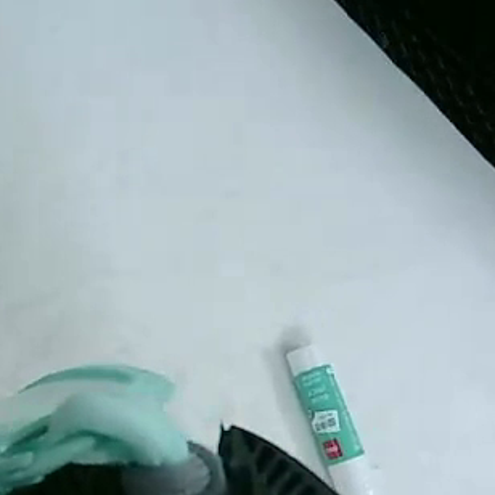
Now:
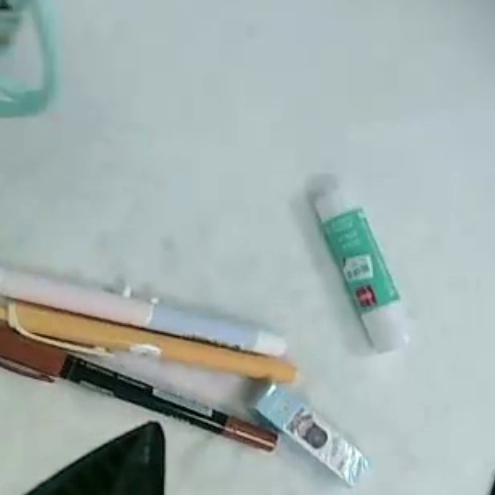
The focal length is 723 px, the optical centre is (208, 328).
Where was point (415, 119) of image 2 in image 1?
[379, 286]
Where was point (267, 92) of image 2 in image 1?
[246, 255]
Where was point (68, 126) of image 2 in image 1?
[62, 276]
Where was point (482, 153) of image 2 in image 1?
[440, 319]
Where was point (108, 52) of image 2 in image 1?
[104, 213]
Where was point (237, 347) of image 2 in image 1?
hidden
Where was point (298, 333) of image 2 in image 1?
hidden
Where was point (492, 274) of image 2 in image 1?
[450, 431]
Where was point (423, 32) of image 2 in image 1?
[386, 210]
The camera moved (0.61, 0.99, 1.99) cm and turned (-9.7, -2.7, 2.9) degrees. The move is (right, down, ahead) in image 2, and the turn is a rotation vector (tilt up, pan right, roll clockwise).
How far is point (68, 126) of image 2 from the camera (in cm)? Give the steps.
Same point in image 1: (62, 276)
Lens distortion: small
With the camera's turn undone = (62, 276) rotated by (9.7, 2.7, -2.9) degrees = (88, 158)
Parallax in y = 158 − 126 = 32 px
Pixels from centre = 158 − 328 = -170 px
Depth = (focal length × move down − pixels from centre × move ahead) / parallax = (723 × 0.99 − (-170) × 1.99) / 32 = (715.77 − (-338.3)) / 32 = 1054.07 / 32 = 32.9 cm
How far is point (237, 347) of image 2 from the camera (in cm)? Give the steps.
Same point in image 1: hidden, so can't triangulate
Depth ≈ 33.1 cm
